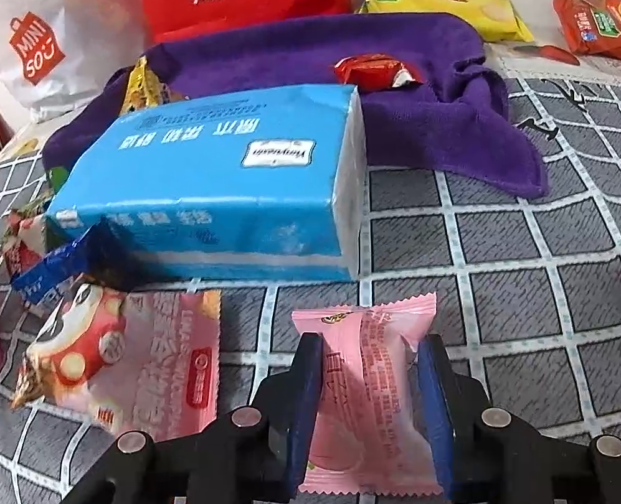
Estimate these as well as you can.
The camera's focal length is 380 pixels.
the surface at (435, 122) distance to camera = 18.6 cm.
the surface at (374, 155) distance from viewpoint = 21.3 cm.
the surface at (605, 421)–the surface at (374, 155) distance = 17.9 cm.
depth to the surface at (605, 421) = 10.1 cm.
